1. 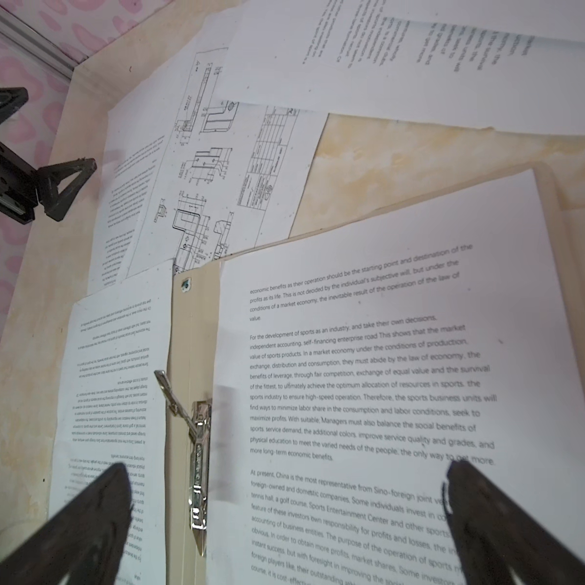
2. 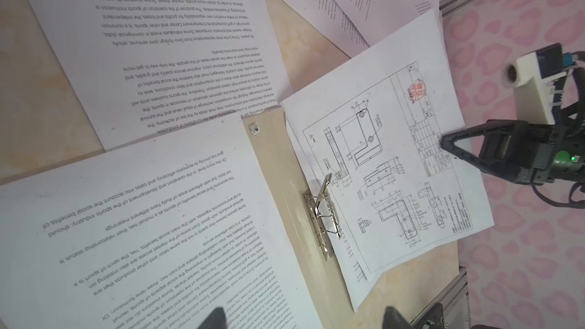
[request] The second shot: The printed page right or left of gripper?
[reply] left
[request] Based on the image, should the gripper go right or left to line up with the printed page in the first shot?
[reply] right
